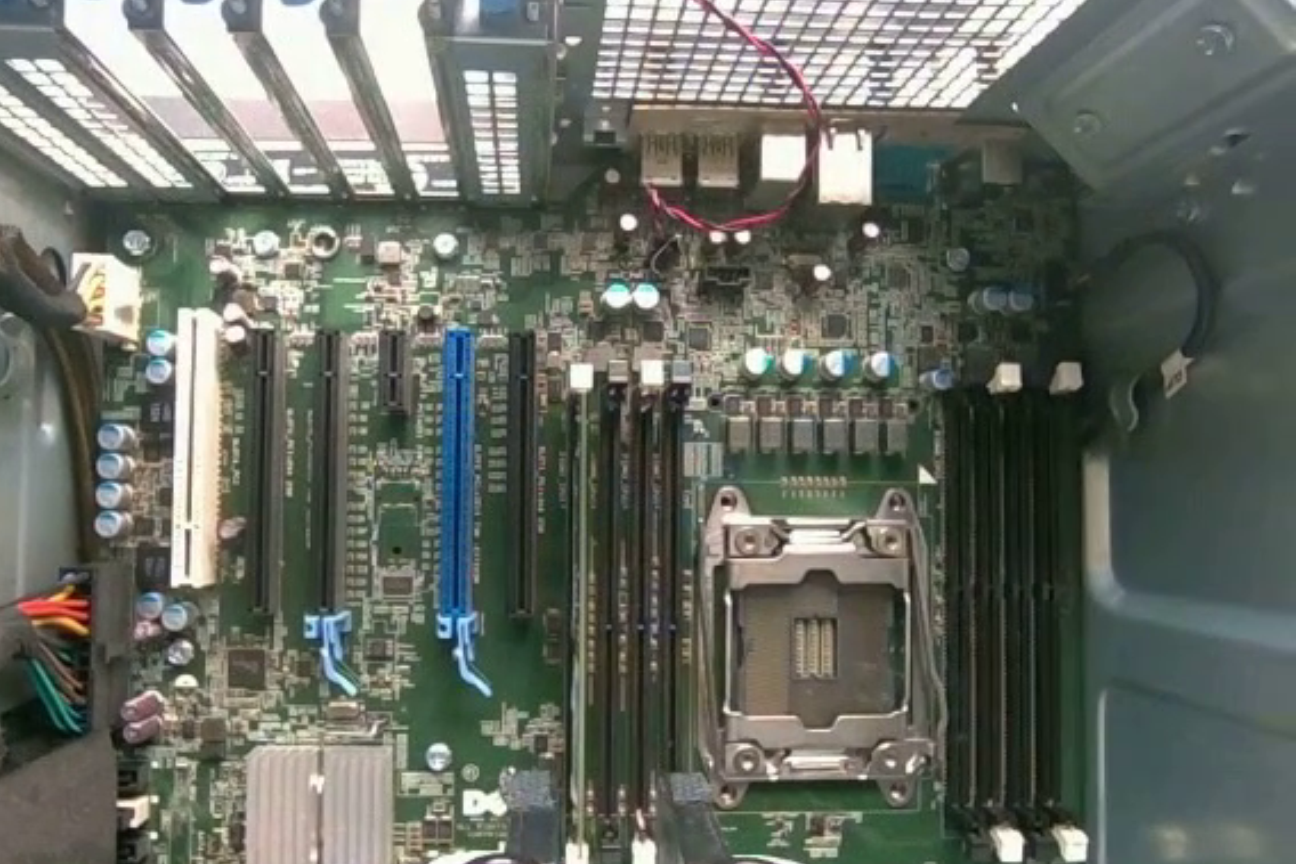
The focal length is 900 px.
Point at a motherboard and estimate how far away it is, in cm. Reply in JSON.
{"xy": [569, 500], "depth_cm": 29.7}
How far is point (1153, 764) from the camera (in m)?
0.269
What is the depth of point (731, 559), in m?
0.290
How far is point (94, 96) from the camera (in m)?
0.219
